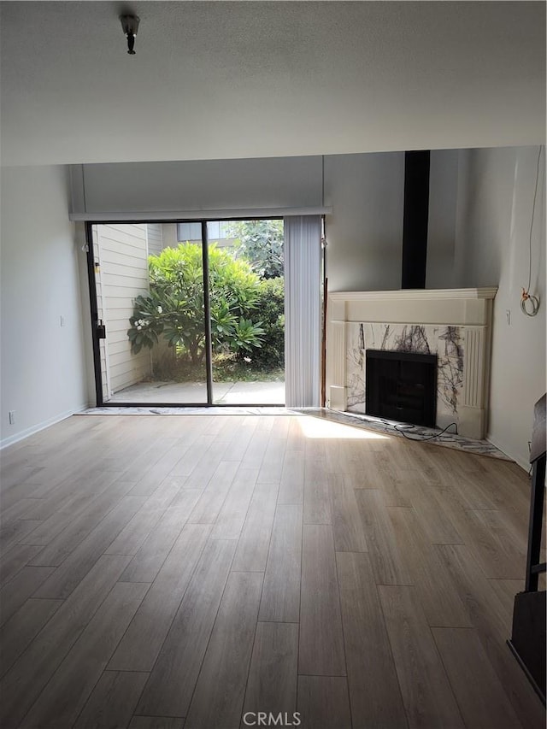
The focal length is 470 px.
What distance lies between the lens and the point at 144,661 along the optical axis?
1682 mm

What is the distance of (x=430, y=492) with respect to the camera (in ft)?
10.3

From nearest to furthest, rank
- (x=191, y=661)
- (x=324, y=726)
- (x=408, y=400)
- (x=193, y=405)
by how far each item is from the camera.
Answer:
(x=324, y=726), (x=191, y=661), (x=408, y=400), (x=193, y=405)

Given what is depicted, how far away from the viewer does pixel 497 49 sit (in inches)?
74.5

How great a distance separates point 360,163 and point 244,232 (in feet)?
5.90

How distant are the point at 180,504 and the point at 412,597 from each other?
156cm

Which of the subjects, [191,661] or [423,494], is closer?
[191,661]

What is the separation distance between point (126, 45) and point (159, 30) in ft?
0.62

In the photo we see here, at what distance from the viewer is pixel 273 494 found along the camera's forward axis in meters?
3.14

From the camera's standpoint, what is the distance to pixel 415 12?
165 cm

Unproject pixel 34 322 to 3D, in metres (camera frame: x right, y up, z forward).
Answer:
(-2.41, 0.42, 4.74)

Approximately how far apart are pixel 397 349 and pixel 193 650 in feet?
12.2

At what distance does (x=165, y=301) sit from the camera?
590 cm

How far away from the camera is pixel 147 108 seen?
2465 mm

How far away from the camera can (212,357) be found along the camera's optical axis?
20.2 feet

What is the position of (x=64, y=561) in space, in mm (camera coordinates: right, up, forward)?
(-1050, -988, 2361)

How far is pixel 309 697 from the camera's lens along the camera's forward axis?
152cm

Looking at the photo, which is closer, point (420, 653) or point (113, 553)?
point (420, 653)

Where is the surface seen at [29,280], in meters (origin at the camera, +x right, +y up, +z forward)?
(-2.42, 0.83, 4.66)

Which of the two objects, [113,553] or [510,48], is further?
[113,553]

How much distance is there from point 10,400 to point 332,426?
10.2 feet

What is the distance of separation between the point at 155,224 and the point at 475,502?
4721 mm

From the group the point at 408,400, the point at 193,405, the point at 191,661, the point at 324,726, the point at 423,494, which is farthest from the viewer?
the point at 193,405
